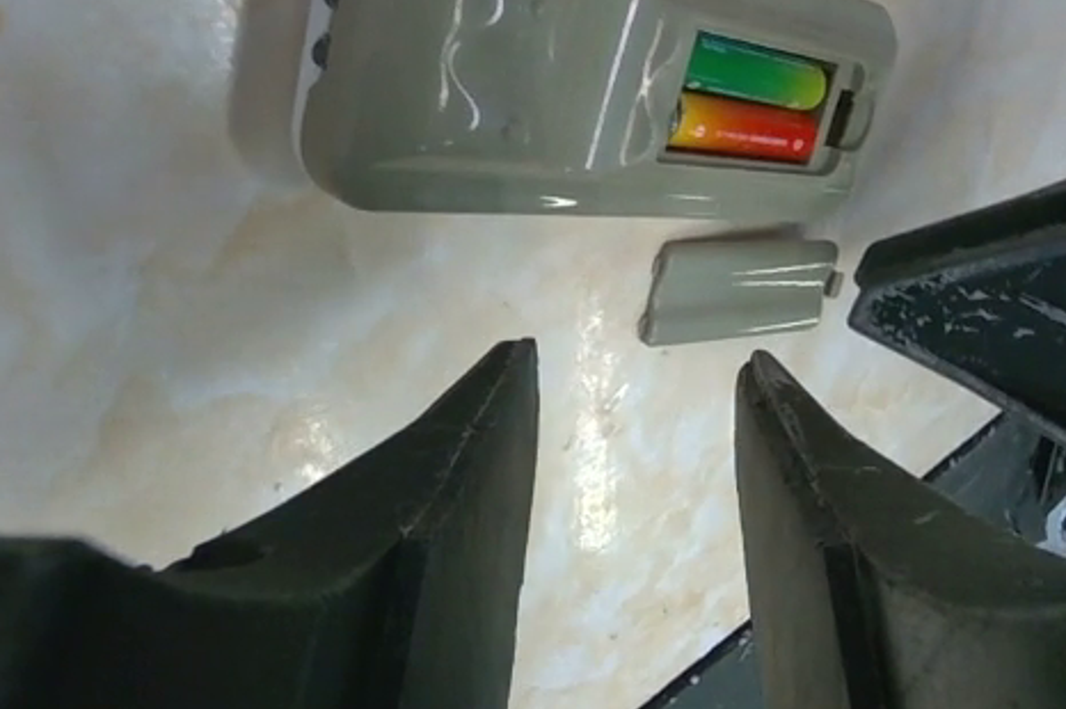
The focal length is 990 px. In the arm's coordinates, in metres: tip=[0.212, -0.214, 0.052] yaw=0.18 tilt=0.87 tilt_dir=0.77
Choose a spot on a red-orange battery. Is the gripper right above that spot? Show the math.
Red-orange battery: pixel (724, 126)
Spot straight below the gripper: (464, 285)
Gap right in the image ≈ 0.043 m
Gap up in the image ≈ 0.025 m
Image right, in the arm's axes = (cos(yaw), sin(yaw)) = (cos(0.18), sin(0.18)) = (0.984, 0.179)
Image up, in the arm's axes = (-sin(yaw), cos(yaw)) = (-0.179, 0.984)
Move = gap right × image right + gap up × image up = 0.043 × (0.984, 0.179) + 0.025 × (-0.179, 0.984) = (0.038, 0.032) m
Target = tip + move = (0.212, -0.214) + (0.038, 0.032) = (0.250, -0.182) m
Distance to move = √(0.038² + 0.032²) = 0.050 m
Lined up (within 0.02 m)? 0.050 ≥ 0.02, so no
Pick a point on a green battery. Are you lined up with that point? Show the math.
Green battery: pixel (737, 69)
Spot straight below the gripper: (464, 285)
Gap right in the image ≈ 0.047 m
Gap up in the image ≈ 0.035 m
Image right, in the arm's axes = (cos(yaw), sin(yaw)) = (cos(0.18), sin(0.18)) = (0.984, 0.179)
Image up, in the arm's axes = (-sin(yaw), cos(yaw)) = (-0.179, 0.984)
Move = gap right × image right + gap up × image up = 0.047 × (0.984, 0.179) + 0.035 × (-0.179, 0.984) = (0.040, 0.043) m
Target = tip + move = (0.212, -0.214) + (0.040, 0.043) = (0.252, -0.171) m
Distance to move = √(0.040² + 0.043²) = 0.059 m
Lined up (within 0.02 m)? 0.059 ≥ 0.02, so no
